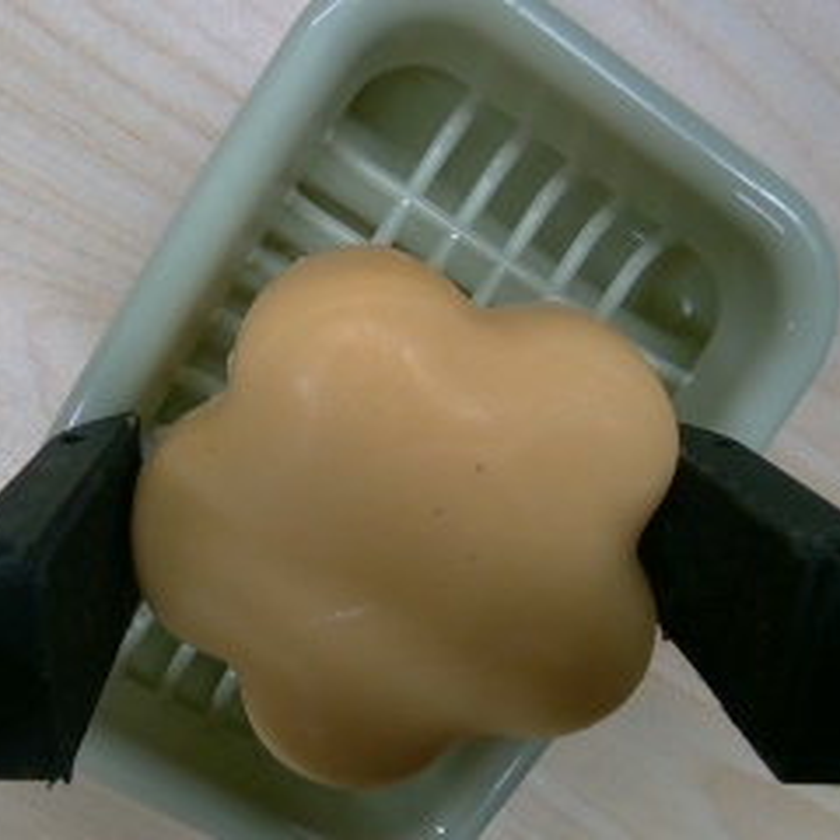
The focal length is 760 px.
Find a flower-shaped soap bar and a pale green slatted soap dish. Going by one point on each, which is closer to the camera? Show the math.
Flower-shaped soap bar: pixel (397, 498), depth ≈ 6.9 cm
Pale green slatted soap dish: pixel (449, 131), depth ≈ 11.3 cm
Compare the depths: 6.9 < 11.3
Closer: flower-shaped soap bar
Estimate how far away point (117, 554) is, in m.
0.083
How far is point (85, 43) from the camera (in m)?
0.123
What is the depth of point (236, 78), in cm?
12.6
